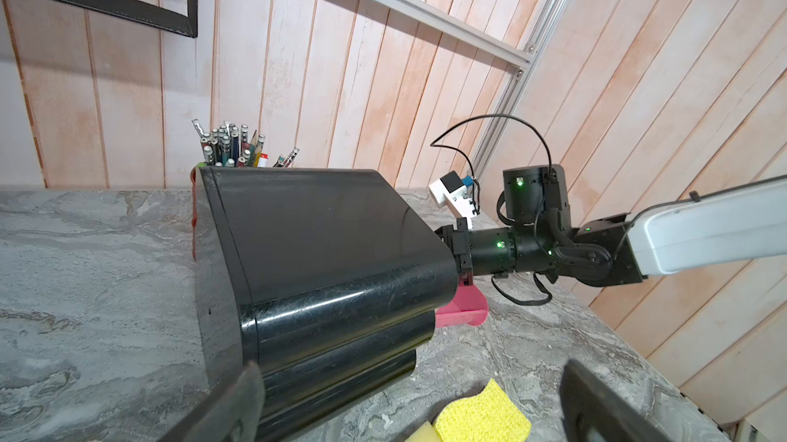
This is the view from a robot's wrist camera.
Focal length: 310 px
Input: Compared with the jaws, is the pale sponge located at <482, 427> on the left or the right?
1) left 2) right
Output: 2
Input: Advance the TCP 3.5 in along its approach direction: would it remain short of the pale sponge located at <482, 427>?
1) Yes 2) No
Output: 1
